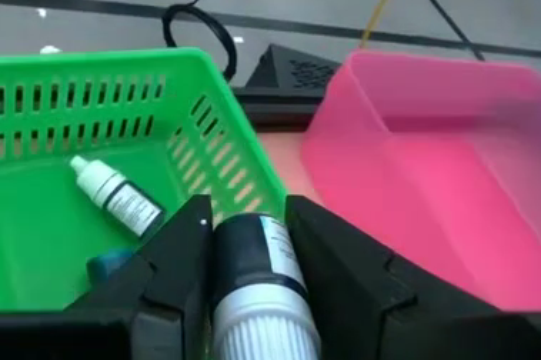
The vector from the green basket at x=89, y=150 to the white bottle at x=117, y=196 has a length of 3.6 cm.
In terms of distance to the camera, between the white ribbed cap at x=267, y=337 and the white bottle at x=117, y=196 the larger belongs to the white bottle.
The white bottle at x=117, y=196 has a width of 1.7 cm.
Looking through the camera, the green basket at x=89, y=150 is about 22.5 cm away.
